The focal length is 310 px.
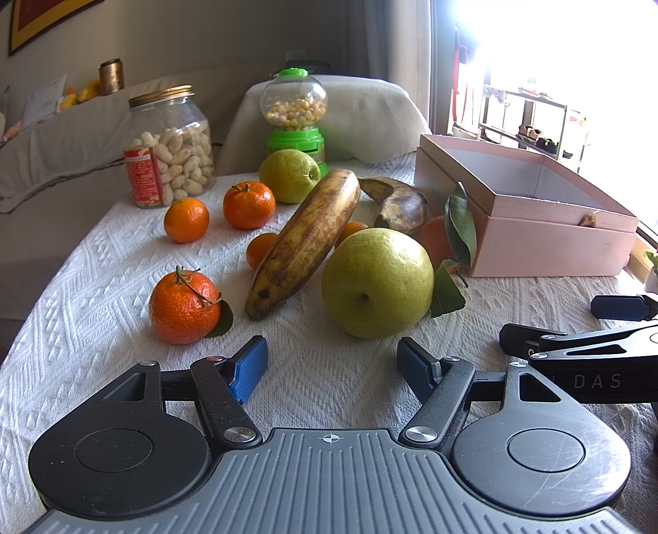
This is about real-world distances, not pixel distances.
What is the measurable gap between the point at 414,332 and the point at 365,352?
0.109 feet

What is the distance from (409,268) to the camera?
0.144m

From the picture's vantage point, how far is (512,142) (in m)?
2.283

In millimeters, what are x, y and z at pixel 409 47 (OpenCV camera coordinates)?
(167, -466, 501)

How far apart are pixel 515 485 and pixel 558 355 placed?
3.57 inches

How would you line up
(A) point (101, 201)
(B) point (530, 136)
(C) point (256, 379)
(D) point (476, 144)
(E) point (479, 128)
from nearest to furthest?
(C) point (256, 379), (D) point (476, 144), (A) point (101, 201), (B) point (530, 136), (E) point (479, 128)

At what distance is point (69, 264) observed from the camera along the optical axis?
8.95 inches

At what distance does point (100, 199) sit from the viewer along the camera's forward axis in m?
0.574

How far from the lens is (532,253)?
0.652ft

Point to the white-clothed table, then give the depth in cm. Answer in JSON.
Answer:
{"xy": [82, 320], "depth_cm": 17.3}

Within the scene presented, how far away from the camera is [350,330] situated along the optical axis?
0.514 feet

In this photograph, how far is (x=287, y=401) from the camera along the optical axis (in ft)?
0.453

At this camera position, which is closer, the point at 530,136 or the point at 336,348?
the point at 336,348

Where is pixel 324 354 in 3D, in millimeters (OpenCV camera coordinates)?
(-3, 45, 162)

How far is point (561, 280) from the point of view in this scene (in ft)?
0.694

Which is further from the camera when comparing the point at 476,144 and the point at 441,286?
the point at 476,144

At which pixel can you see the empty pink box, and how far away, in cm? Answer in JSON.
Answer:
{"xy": [531, 213], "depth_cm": 18.2}

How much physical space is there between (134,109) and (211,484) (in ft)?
1.296

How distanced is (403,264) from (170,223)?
0.663 feet
